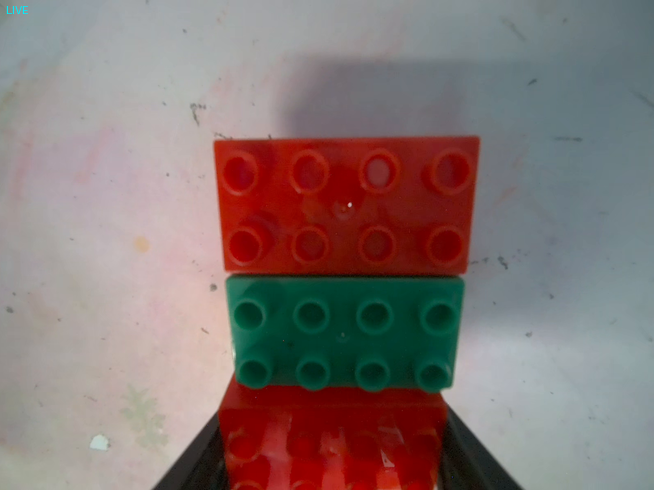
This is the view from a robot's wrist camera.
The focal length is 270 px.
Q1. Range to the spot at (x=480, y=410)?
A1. 12.5cm.

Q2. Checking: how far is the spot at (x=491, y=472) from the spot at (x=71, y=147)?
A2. 16.6cm.

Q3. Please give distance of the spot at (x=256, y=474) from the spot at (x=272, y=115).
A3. 10.5cm.

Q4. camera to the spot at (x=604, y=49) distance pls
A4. 9.3cm.

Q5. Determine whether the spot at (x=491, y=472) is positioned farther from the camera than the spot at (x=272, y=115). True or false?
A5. False.

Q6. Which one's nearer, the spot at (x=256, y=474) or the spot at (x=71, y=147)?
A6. The spot at (x=256, y=474).

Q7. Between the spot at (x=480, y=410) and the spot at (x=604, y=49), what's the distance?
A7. 13.6cm.

